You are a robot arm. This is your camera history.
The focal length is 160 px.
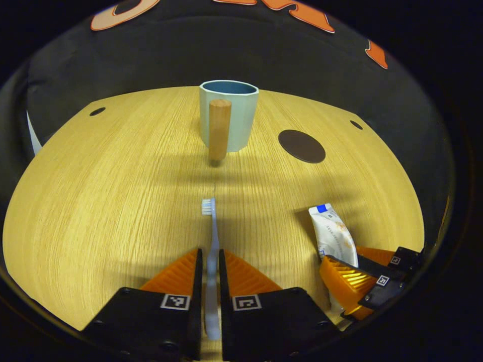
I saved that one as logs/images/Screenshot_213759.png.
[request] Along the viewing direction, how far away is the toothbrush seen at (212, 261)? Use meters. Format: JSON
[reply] {"answer_m": 0.13}
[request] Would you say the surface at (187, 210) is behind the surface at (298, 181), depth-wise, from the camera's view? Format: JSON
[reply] {"answer": false}
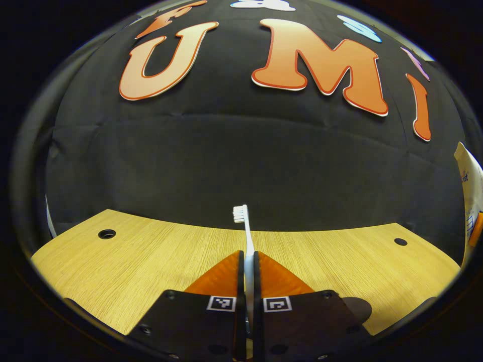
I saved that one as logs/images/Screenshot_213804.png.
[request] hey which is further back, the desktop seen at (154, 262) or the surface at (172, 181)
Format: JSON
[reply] {"answer": "surface at (172, 181)"}
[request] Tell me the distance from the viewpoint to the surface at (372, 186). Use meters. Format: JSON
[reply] {"answer_m": 0.38}
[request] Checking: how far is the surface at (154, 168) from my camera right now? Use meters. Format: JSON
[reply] {"answer_m": 0.38}
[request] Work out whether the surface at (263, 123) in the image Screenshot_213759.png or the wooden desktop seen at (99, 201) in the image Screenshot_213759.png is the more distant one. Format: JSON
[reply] {"answer": "surface at (263, 123) in the image Screenshot_213759.png"}
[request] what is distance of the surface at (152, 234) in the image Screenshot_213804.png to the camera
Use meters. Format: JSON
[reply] {"answer_m": 0.37}
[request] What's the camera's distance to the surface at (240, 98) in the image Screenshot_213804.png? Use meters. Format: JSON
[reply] {"answer_m": 0.32}
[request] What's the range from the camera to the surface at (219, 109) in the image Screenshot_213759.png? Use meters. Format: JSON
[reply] {"answer_m": 0.14}
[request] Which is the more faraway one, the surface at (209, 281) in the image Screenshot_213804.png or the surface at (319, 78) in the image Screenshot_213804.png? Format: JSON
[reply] {"answer": "surface at (319, 78) in the image Screenshot_213804.png"}
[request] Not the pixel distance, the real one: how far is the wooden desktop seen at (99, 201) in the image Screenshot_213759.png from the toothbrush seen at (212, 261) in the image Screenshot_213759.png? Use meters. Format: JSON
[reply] {"answer_m": 0.16}
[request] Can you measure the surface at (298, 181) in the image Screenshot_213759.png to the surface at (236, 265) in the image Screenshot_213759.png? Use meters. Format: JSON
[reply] {"answer_m": 0.15}
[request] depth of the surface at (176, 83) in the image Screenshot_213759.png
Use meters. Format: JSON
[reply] {"answer_m": 0.38}
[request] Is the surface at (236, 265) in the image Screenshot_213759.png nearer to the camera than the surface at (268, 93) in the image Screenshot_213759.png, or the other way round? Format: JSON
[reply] {"answer": "surface at (236, 265) in the image Screenshot_213759.png"}
